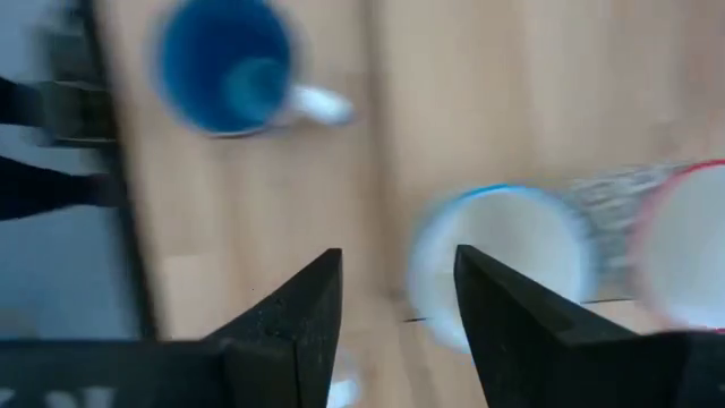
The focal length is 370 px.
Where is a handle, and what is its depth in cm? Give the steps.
Location: (323, 105)
Edge pixels: (317, 120), (327, 91)
Size in pixels = √((327 − 317)² + (120 − 91)²) = 31 px
Physical size ≈ 2.1 cm
Depth = focal length × physical size / size in pixels = 370 × 2.1 / 31 = 25.1 cm
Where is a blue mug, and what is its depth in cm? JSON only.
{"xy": [228, 61], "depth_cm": 23.5}
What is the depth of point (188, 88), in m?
0.217
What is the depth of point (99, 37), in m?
0.306
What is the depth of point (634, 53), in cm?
29.5
